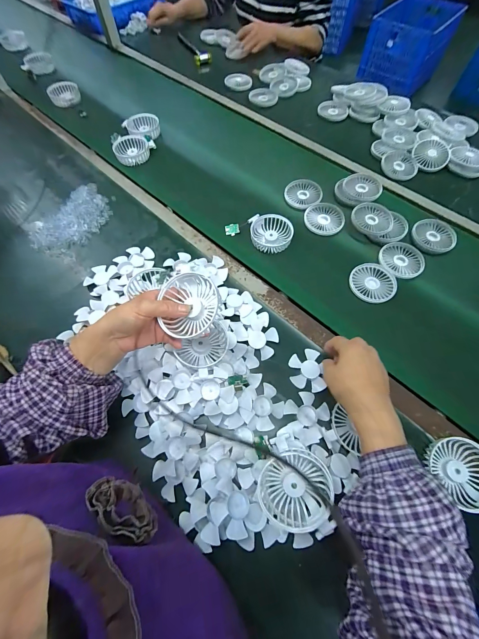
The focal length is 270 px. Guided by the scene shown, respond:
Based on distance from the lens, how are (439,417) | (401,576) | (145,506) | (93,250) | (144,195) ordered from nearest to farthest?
(401,576) < (145,506) < (439,417) < (93,250) < (144,195)

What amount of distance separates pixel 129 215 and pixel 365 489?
65.9 cm

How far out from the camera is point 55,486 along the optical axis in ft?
0.82

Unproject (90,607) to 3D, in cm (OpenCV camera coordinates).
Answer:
(-9.3, 18.0, 16.9)

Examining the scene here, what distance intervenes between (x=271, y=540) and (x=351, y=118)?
3.442 feet

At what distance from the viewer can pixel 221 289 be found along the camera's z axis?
51.8cm

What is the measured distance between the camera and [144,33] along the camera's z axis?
1129 mm

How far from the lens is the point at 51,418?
0.34m

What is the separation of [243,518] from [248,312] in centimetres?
31.5

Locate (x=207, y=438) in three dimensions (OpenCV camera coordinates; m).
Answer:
(-0.049, 0.181, 0.410)

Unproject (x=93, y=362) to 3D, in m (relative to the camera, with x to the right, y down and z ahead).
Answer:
(-0.190, 0.056, 0.351)

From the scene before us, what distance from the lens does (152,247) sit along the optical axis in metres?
0.58

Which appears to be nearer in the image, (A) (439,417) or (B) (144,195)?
(A) (439,417)

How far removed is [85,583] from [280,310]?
428 mm

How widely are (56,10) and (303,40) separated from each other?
123.3 cm

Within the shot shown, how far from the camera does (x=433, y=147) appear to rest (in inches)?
27.58

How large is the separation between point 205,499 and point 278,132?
0.92 m

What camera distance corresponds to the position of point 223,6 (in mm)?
1256

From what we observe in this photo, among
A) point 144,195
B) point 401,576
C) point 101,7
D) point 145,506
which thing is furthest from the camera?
point 101,7

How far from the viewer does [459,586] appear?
0.21 meters

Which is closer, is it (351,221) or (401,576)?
(401,576)

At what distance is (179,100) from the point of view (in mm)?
926

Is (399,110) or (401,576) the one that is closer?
(401,576)
